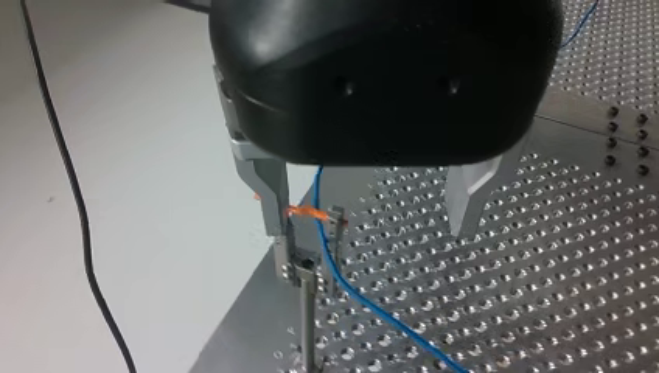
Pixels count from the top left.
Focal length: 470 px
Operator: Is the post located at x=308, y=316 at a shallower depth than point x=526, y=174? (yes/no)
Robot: Yes
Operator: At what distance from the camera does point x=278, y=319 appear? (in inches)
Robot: 13.6 in
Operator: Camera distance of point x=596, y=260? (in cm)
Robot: 39.1 cm
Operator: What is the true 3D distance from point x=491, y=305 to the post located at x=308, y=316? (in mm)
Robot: 164 mm
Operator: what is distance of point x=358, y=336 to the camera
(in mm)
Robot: 338 mm
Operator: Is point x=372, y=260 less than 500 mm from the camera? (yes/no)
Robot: Yes
